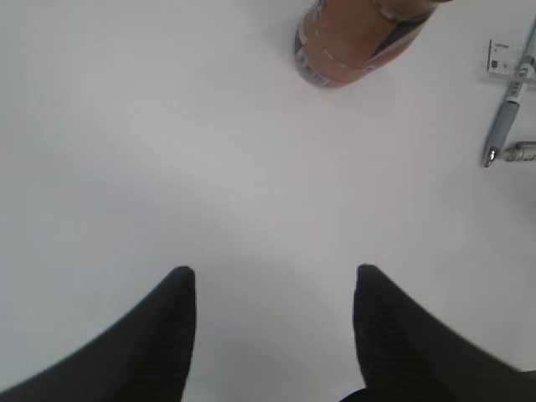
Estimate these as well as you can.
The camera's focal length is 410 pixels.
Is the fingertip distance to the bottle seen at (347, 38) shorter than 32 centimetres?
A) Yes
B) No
A
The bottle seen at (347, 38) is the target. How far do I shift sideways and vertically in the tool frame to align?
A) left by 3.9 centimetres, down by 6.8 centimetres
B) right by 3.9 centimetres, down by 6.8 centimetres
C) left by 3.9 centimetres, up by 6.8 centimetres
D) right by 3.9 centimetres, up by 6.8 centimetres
D
